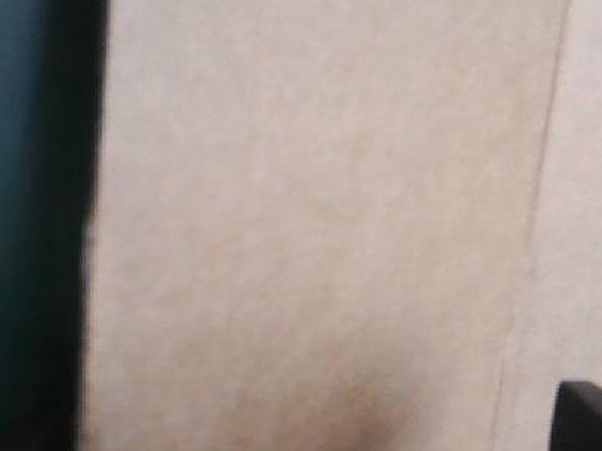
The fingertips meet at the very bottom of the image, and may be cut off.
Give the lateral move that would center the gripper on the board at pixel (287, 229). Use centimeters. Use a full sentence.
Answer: Laterally, the board at pixel (287, 229) lies away from the gripper tips by 0.5 cm left.
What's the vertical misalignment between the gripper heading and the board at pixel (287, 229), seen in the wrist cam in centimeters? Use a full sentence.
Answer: In the end effector's frame, the board at pixel (287, 229)'s up/down displacement from the approach line is 3.2 cm up.
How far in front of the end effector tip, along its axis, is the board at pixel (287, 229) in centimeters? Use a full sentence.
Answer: The along-axis distance from the fingertips to the board at pixel (287, 229) works out to 1.4 cm.
